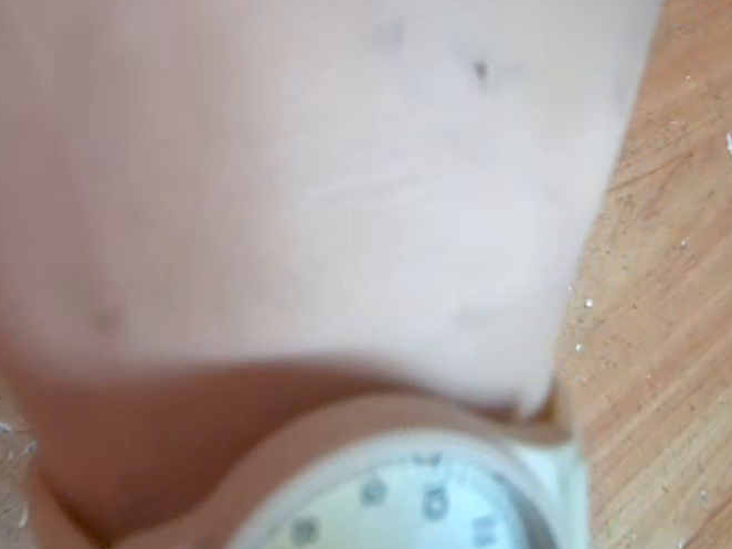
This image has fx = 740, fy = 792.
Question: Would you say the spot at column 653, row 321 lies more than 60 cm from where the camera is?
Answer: No

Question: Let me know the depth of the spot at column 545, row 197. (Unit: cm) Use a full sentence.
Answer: In this image, the depth of the spot at column 545, row 197 is roughly 6.4 cm.

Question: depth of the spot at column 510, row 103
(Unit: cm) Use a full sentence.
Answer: Seen from the camera, the spot at column 510, row 103 lies at a depth of 6.0 cm.

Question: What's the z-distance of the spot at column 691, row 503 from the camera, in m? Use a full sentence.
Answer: Measured from the camera, the spot at column 691, row 503 is 0.288 m away.

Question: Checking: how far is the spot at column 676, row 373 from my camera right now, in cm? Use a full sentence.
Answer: The spot at column 676, row 373 lies at roughly 28.5 cm from the camera.

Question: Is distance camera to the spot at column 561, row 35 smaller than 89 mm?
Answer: Yes

